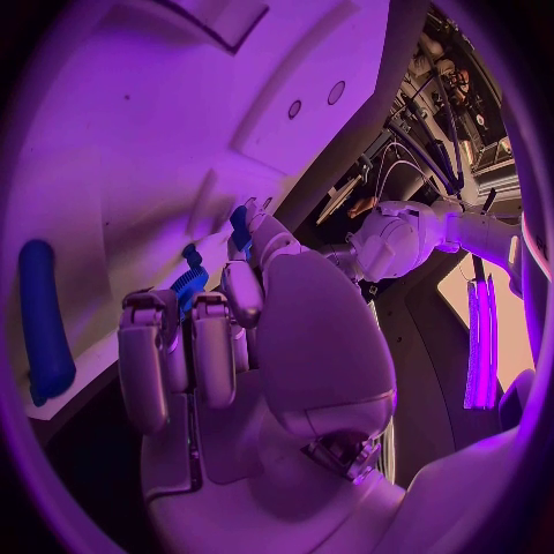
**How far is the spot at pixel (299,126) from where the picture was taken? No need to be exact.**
It's roughly 0.10m from the lens.

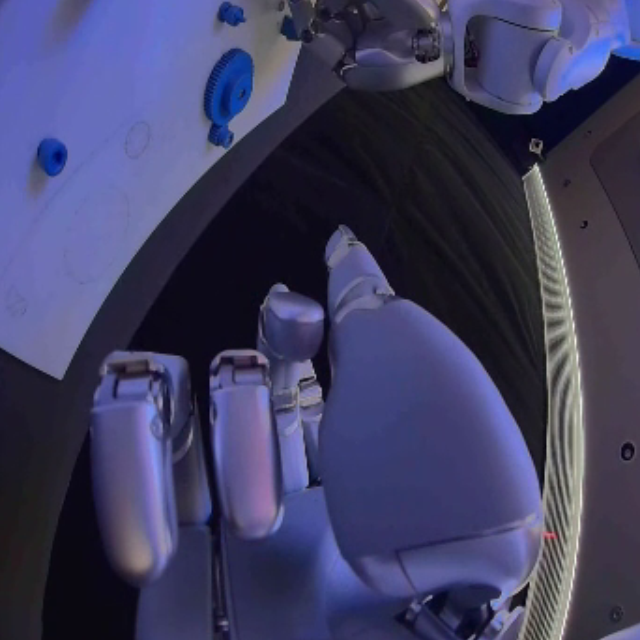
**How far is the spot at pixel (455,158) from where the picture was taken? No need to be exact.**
It's roughly 1.33m from the lens.

